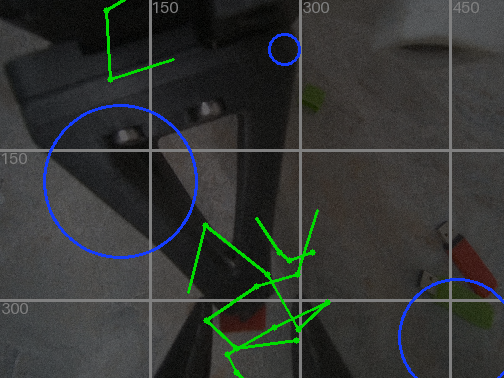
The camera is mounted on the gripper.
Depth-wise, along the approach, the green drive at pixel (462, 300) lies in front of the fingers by 0.074 metres.
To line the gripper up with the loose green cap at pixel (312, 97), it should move 0.049 metres right and 0.017 metres up.
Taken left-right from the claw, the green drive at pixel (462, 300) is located 0.152 metres right.
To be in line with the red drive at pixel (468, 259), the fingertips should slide 0.164 metres right.
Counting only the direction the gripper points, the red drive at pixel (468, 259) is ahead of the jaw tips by 0.094 metres.
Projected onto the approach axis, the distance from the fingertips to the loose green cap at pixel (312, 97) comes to 0.167 metres.
